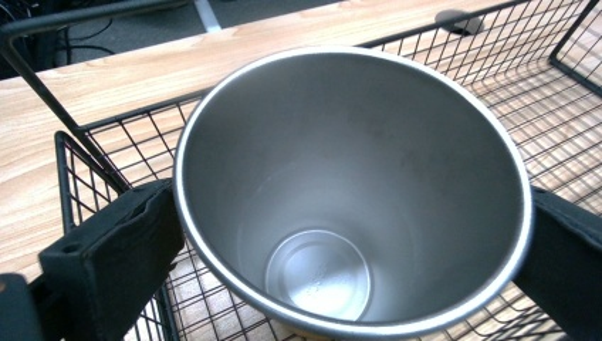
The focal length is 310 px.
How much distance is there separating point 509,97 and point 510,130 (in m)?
0.038

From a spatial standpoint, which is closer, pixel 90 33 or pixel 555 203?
pixel 555 203

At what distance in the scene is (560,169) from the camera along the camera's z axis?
211mm

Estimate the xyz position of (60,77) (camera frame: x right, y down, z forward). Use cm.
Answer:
(-20.4, -7.9, 25.9)

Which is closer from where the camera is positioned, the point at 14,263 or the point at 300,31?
the point at 14,263

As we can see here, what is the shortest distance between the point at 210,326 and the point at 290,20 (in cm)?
28.2

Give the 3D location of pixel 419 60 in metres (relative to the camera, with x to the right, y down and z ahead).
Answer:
(0.107, -0.100, 0.279)

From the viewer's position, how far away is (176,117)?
9.36 inches

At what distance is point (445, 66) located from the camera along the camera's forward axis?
0.900 ft

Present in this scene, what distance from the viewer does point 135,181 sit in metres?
0.201

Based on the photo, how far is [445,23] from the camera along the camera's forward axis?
183mm

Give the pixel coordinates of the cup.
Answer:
(341, 213)

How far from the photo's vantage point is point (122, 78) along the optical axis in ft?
0.850

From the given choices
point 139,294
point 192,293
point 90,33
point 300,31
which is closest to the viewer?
point 139,294

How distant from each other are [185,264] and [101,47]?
4.816 ft

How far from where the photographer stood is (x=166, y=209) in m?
0.076

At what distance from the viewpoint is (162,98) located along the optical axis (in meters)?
0.247

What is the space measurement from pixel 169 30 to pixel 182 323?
1480mm
